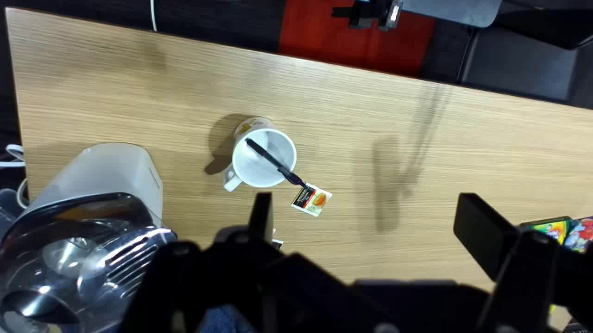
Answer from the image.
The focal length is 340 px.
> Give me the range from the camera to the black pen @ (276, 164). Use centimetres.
about 51.3 centimetres
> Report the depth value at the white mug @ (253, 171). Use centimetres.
about 52.1 centimetres
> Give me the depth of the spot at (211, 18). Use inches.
about 46.2 inches
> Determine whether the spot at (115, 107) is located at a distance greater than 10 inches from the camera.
yes
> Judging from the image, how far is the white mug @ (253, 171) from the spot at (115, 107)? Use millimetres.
about 218 millimetres
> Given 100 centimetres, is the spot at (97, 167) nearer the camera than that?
yes
